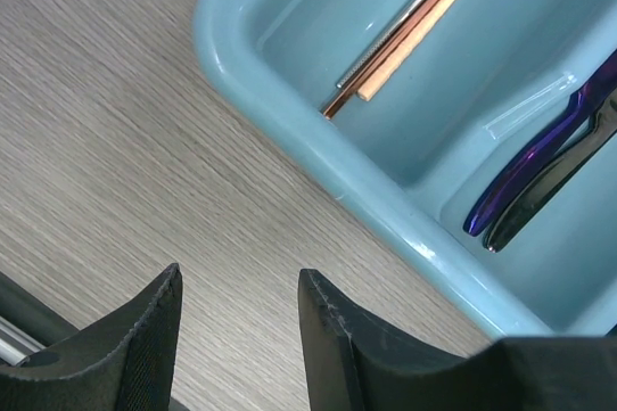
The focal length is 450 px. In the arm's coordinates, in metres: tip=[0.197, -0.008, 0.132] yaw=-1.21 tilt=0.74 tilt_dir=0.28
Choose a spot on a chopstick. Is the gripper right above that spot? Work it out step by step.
Chopstick: pixel (410, 31)
Spot straight below the gripper: (229, 224)
Offset right in the image ≈ 0.102 m
Offset up in the image ≈ 0.111 m
Image right, in the arm's axes = (cos(yaw), sin(yaw)) = (cos(-1.21), sin(-1.21)) = (0.353, -0.936)
Image up, in the arm's axes = (-sin(yaw), cos(yaw)) = (0.936, 0.353)
Move = offset right · image right + offset up · image up = 0.102 · (0.353, -0.936) + 0.111 · (0.936, 0.353) = (0.140, -0.056) m
New position = tip + move = (0.197, -0.008) + (0.140, -0.056) = (0.337, -0.064) m
Distance to move = √(0.140² + (-0.056)²) = 0.151 m
Lined up (within 0.02 m)? 0.151 ≥ 0.02, so no
